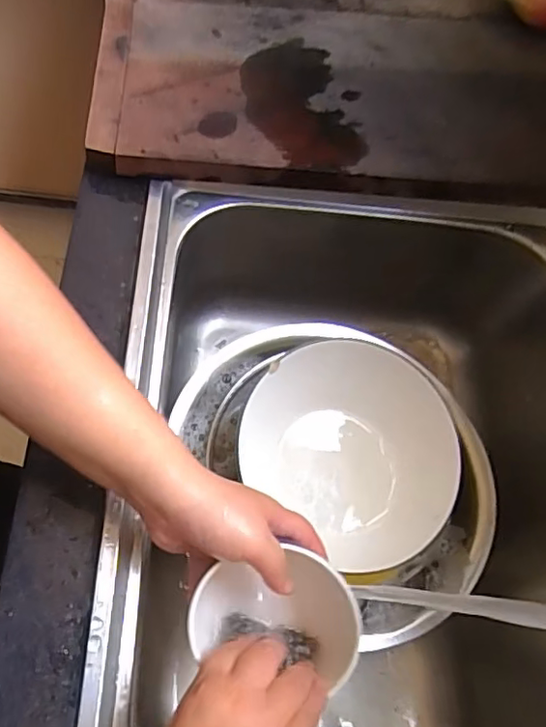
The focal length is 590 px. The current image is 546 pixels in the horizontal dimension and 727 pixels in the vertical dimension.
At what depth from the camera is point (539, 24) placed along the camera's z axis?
71.0cm

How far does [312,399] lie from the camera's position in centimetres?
56.1

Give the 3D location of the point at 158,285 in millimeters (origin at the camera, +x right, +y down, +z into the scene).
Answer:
(-106, -67, 511)

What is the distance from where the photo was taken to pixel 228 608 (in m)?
0.41

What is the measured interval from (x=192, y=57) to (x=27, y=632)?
558 mm

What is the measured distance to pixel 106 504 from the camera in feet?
1.40

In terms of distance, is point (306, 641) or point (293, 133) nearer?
point (306, 641)

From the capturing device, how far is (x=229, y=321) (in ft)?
2.31

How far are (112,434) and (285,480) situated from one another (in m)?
0.24

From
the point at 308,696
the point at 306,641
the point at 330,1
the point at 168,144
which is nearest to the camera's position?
the point at 308,696

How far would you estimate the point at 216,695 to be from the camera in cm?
32.4

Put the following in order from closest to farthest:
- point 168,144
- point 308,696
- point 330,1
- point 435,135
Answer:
1. point 308,696
2. point 168,144
3. point 435,135
4. point 330,1

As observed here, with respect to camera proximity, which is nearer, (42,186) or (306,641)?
(306,641)

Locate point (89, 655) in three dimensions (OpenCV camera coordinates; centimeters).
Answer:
(-12.6, 19.8, 36.8)

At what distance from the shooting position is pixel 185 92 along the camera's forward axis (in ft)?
1.91

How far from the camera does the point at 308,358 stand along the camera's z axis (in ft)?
1.77

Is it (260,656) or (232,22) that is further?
(232,22)

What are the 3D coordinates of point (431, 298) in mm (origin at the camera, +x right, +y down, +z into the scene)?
(164, -68, 708)

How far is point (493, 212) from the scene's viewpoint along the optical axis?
24.61 inches

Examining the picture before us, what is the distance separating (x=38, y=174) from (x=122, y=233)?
958 millimetres

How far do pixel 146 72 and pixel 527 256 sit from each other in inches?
16.27

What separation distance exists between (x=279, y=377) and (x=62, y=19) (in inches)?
35.45

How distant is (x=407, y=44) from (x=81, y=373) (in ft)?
1.76
